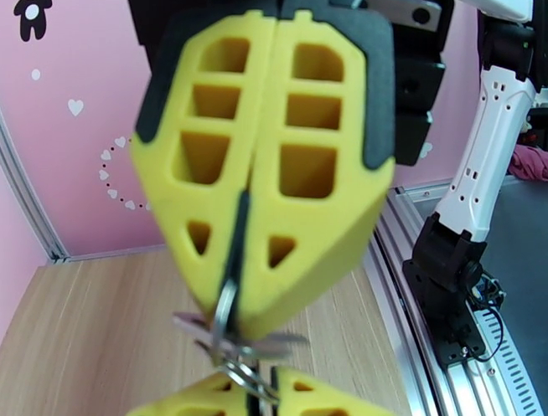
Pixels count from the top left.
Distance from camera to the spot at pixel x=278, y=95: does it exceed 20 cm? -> nope
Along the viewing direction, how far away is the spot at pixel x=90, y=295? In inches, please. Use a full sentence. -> From the viewpoint of this photo, the spot at pixel x=90, y=295 is 22.8 in away.
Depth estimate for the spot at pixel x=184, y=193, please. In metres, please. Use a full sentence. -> Measured from the camera, the spot at pixel x=184, y=193 is 0.063 m away.
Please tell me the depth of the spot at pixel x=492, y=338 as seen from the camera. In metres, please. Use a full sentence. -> Measured from the camera, the spot at pixel x=492, y=338 is 0.380 m away.
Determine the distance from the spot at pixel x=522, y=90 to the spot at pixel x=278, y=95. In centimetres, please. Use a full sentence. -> The real-world distance between the spot at pixel x=522, y=90 and the spot at pixel x=278, y=95 is approximately 36.6 cm.
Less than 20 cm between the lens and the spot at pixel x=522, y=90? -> nope
